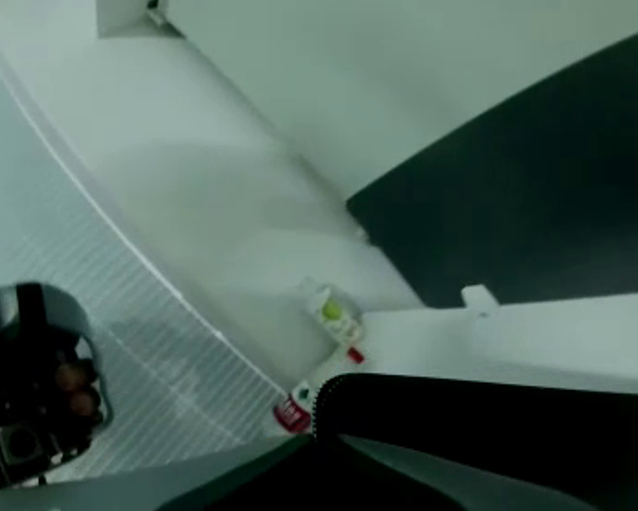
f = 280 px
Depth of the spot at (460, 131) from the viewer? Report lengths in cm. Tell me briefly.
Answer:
That's 24.6 cm.
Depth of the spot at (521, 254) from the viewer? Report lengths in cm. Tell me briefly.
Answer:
That's 28.0 cm.
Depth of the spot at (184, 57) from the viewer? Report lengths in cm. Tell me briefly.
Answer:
That's 61.7 cm.
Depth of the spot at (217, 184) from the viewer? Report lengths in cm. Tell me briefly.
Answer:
That's 59.0 cm.
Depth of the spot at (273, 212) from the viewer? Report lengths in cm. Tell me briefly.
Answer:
That's 62.5 cm.
